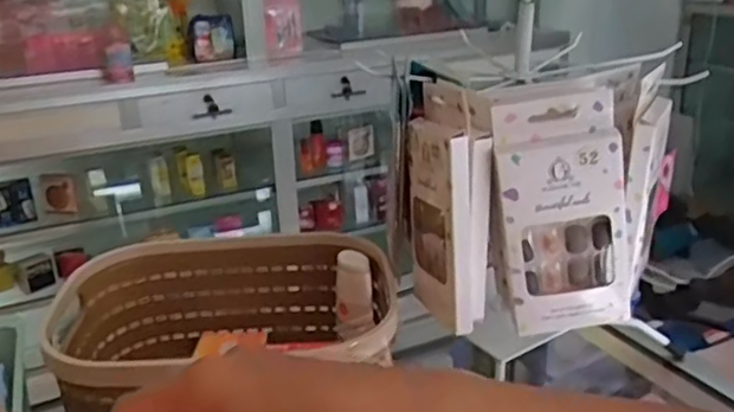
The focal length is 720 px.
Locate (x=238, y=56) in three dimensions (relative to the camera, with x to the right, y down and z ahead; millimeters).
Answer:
(-347, -405, 1941)

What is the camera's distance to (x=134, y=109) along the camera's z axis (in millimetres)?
1699

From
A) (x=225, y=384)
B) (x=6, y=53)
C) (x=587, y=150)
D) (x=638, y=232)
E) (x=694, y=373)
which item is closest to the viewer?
(x=225, y=384)

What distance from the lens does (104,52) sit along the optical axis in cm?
166.8

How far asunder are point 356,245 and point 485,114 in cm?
15.7

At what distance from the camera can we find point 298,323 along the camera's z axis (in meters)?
0.567

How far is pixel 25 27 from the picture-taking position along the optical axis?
1.861m

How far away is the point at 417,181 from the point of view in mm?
453

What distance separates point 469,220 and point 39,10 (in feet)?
5.815

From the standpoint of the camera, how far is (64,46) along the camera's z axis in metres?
1.752

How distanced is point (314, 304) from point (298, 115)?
1340 mm

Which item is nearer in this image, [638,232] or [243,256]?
[638,232]

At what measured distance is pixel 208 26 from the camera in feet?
6.176

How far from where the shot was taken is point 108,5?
73.14 inches

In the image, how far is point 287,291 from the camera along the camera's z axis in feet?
1.828

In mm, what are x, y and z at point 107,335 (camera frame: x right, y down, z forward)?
(-189, 94, 522)

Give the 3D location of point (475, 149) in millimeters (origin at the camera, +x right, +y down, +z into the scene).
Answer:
(61, -32, 407)

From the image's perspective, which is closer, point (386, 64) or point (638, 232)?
point (638, 232)

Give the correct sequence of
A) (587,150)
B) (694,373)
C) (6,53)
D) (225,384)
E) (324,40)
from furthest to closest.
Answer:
1. (324,40)
2. (6,53)
3. (694,373)
4. (587,150)
5. (225,384)

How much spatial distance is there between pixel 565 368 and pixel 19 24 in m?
1.677

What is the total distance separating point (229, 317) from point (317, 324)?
69mm

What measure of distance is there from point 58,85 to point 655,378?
1548 mm

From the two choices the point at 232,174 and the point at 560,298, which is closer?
the point at 560,298
